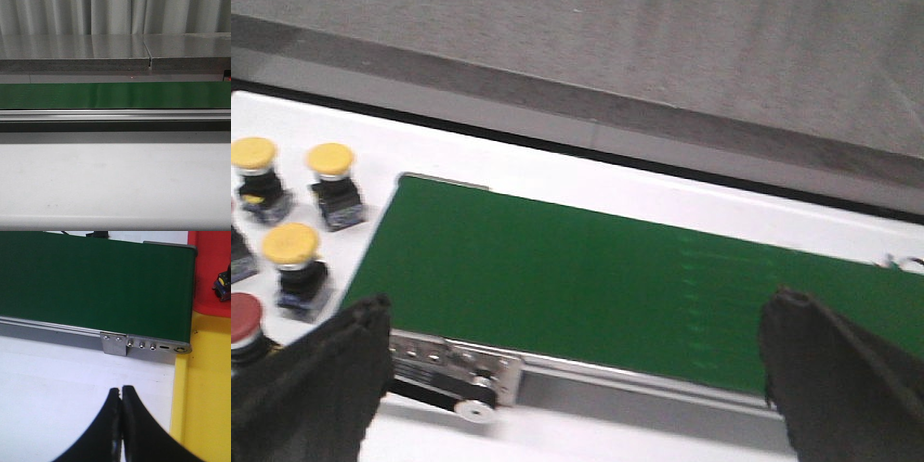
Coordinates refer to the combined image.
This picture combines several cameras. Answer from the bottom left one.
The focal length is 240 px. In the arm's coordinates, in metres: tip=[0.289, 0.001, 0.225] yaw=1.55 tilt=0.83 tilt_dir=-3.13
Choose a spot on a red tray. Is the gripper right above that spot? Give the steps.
Red tray: pixel (207, 293)
Going straight down, the gripper lands at: (132, 440)
Offset right in the image ≈ 0.131 m
Offset up in the image ≈ 0.217 m
Image right, in the arm's axes = (cos(yaw), sin(yaw)) = (cos(1.55), sin(1.55)) = (0.021, 1.000)
Image up, in the arm's axes = (-sin(yaw), cos(yaw)) = (-1.000, 0.021)
Move = offset right × image right + offset up × image up = 0.131 × (0.021, 1.000) + 0.217 × (-1.000, 0.021) = (-0.214, 0.136) m
New position = tip + move = (0.289, 0.001) + (-0.214, 0.136) = (0.075, 0.137) m
Distance to move = √((-0.214)² + 0.136²) = 0.254 m
Lined up (within 0.02 m)? 0.254 ≥ 0.02, so no
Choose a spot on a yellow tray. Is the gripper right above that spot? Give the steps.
Yellow tray: pixel (227, 390)
Going straight down, the gripper lands at: (132, 440)
Offset right in the image ≈ 0.132 m
Offset up in the image ≈ 0.060 m
Image right, in the arm's axes = (cos(yaw), sin(yaw)) = (cos(1.55), sin(1.55)) = (0.021, 1.000)
Image up, in the arm's axes = (-sin(yaw), cos(yaw)) = (-1.000, 0.021)
Move = offset right × image right + offset up × image up = 0.132 × (0.021, 1.000) + 0.060 × (-1.000, 0.021) = (-0.057, 0.133) m
New position = tip + move = (0.289, 0.001) + (-0.057, 0.133) = (0.232, 0.134) m
Distance to move = √((-0.057)² + 0.133²) = 0.145 m
Lined up (within 0.02 m)? 0.145 ≥ 0.02, so no
